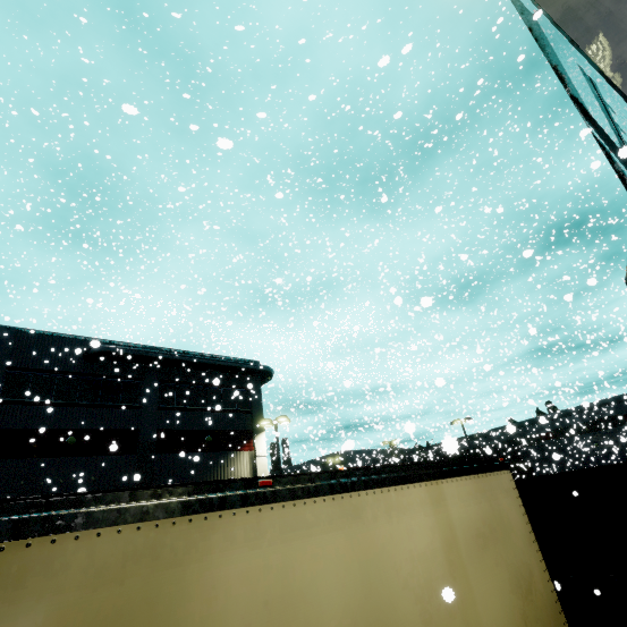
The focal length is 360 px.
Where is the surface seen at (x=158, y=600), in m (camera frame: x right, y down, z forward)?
(-1.01, 1.86, 2.37)

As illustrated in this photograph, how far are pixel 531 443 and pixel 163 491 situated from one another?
66.6 meters

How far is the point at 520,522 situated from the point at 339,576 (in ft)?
12.3

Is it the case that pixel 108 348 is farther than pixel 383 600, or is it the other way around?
pixel 108 348

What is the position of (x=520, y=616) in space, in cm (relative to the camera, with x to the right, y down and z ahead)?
(256, 375, 453)

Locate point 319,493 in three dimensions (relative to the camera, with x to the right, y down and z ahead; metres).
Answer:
(0.05, 1.72, 3.48)

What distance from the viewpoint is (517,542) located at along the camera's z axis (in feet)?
17.1

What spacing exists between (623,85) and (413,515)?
758 centimetres

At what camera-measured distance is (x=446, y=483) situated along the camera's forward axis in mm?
4787

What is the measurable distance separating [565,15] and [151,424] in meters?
25.2

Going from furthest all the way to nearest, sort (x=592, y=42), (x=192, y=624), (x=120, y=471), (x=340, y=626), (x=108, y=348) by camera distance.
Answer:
(x=108, y=348) → (x=120, y=471) → (x=592, y=42) → (x=340, y=626) → (x=192, y=624)

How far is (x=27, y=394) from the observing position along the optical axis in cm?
1439

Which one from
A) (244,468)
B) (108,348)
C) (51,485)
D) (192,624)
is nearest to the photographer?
(192,624)

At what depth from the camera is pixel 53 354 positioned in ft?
69.7

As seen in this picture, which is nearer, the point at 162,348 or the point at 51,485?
the point at 51,485

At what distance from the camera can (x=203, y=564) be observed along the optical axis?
2621 millimetres

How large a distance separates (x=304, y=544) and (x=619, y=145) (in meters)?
15.9

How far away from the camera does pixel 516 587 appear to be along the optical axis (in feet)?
15.5

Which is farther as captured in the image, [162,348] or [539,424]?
[539,424]

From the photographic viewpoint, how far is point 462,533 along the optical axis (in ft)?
14.9

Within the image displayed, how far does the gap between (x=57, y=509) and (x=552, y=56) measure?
16104 mm

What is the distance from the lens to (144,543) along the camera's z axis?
2456mm

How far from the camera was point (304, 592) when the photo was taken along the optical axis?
117 inches
